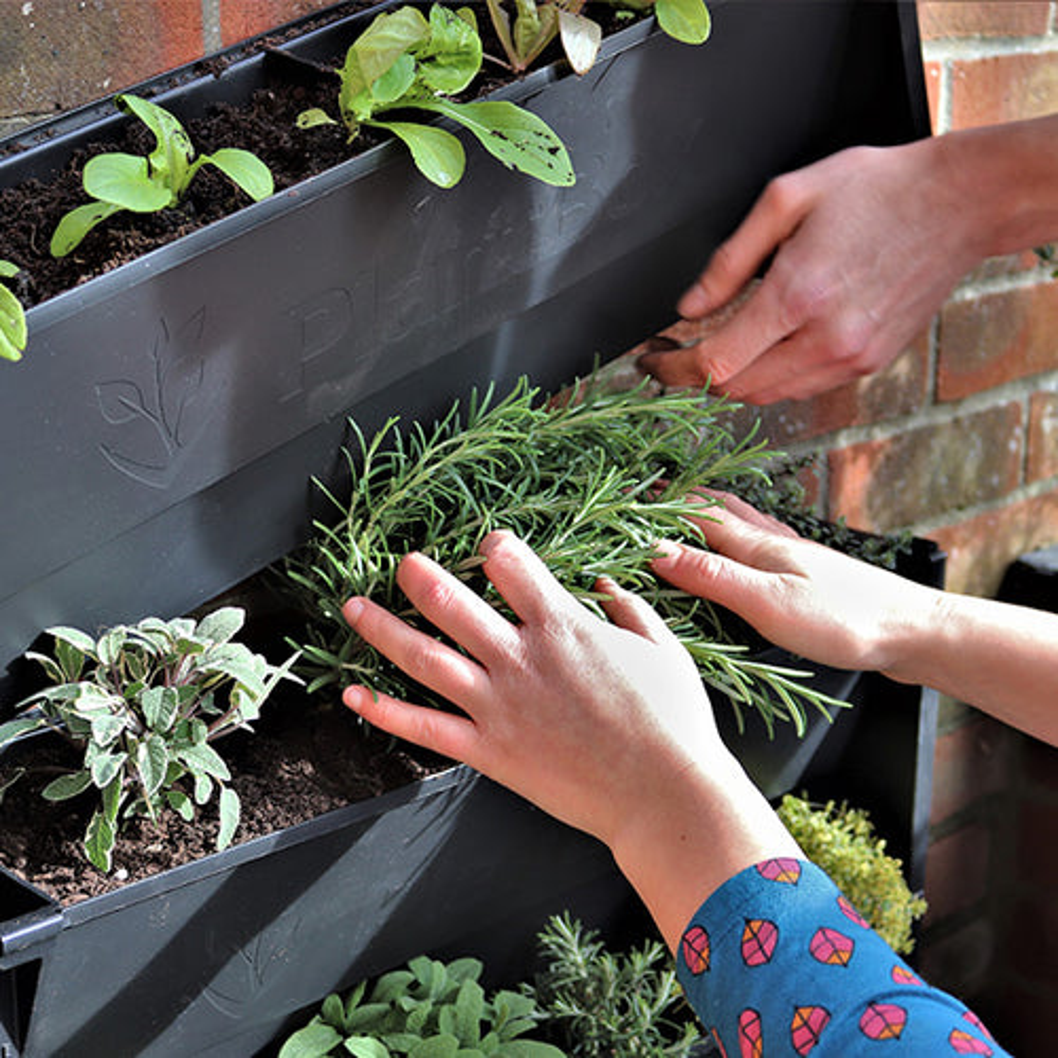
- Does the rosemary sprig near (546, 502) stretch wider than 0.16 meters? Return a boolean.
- true
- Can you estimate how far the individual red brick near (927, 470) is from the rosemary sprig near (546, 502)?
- 0.63 meters
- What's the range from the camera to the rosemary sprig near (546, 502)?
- 1.08 meters
